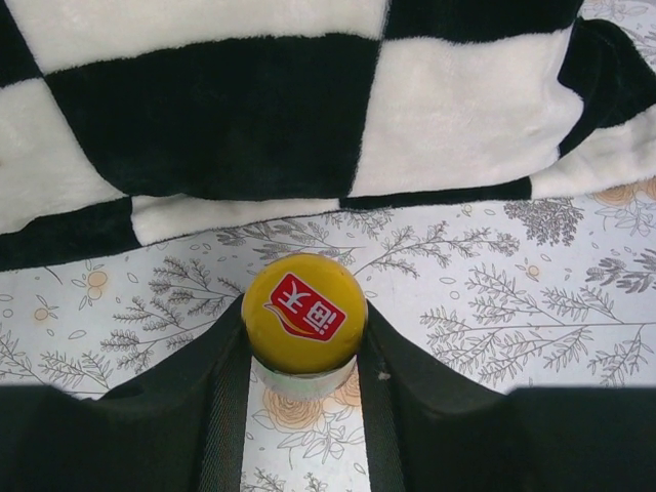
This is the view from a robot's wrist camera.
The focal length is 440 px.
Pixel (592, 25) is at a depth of 35.4 cm.
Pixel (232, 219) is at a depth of 30.4 cm.
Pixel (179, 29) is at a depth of 17.5 cm.
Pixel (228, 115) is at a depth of 22.1 cm.
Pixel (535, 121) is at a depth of 24.9 cm.
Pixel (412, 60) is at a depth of 20.7 cm.
